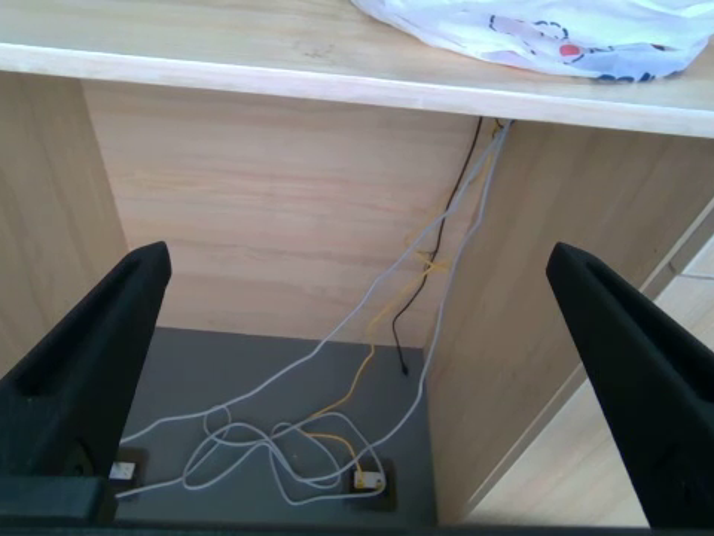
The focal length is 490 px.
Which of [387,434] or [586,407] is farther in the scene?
[387,434]

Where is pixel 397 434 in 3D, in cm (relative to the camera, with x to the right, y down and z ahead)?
(9.7, 40.3, 117.9)

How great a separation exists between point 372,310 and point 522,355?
1.767ft

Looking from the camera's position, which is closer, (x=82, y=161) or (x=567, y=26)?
(x=567, y=26)

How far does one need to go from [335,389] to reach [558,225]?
0.743 metres

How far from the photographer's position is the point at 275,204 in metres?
1.018

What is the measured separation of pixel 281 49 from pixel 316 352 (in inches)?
39.91

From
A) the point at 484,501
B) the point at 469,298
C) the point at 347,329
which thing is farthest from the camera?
the point at 347,329

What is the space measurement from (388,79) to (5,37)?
0.815 feet

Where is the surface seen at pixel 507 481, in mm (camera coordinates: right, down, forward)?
(243, 347, 798)

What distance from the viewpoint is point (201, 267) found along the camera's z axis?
1145 millimetres

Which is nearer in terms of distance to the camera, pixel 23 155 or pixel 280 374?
pixel 23 155

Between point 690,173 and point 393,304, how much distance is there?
0.816 metres

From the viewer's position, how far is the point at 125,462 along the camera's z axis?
3.491ft

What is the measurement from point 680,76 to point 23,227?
820mm

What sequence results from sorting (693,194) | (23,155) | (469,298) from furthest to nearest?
(469,298) → (23,155) → (693,194)

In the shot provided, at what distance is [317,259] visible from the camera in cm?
112.7

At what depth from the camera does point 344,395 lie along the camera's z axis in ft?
4.009

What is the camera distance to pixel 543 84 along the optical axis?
1.123 feet

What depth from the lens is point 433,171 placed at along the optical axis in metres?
0.962

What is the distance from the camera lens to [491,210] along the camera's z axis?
907mm

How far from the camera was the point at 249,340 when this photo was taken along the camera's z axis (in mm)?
1283

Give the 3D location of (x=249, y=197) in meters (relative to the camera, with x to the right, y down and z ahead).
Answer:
(-0.225, -0.145, 1.006)
